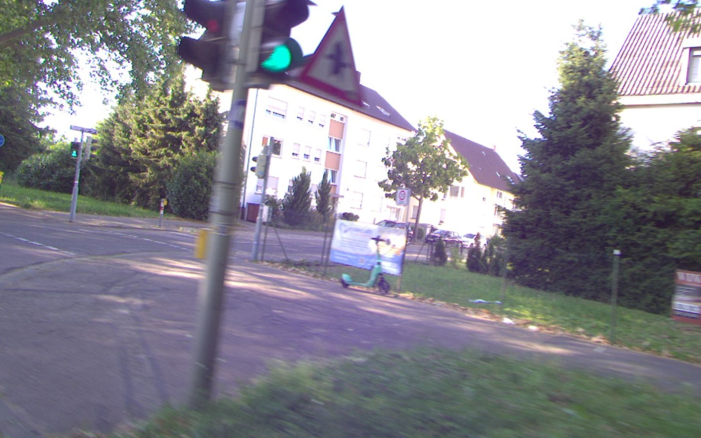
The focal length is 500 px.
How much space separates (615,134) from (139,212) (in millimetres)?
25871

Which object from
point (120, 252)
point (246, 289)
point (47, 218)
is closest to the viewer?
point (246, 289)

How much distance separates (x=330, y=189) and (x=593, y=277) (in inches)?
1024

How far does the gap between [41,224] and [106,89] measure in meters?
11.2

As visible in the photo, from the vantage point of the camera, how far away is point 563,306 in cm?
1262

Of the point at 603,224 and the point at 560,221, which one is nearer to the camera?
the point at 603,224

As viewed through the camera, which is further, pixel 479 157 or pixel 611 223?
pixel 479 157

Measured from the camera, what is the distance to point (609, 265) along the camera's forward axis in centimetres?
1552

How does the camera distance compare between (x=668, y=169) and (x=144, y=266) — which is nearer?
(x=144, y=266)

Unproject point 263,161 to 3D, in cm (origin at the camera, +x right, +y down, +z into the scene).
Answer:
(-230, -148, 1363)

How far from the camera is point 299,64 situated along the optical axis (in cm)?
331

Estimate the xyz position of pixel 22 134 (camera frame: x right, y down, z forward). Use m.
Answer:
(-32.90, -8.15, 52.91)

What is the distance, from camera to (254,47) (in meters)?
3.13

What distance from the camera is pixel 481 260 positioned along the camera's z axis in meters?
19.7

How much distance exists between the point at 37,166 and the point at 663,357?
150 ft

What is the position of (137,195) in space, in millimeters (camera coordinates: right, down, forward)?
(-13781, -1506, 33790)

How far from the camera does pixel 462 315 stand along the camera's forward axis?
973 cm

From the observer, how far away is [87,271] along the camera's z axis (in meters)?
9.26

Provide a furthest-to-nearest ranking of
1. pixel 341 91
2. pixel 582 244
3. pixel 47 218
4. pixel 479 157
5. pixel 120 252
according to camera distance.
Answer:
pixel 479 157
pixel 47 218
pixel 582 244
pixel 120 252
pixel 341 91

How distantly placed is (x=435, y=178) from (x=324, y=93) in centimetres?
3416

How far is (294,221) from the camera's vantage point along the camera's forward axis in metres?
34.7

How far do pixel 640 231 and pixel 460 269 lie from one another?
24.1 feet

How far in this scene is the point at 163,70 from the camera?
24.6 metres
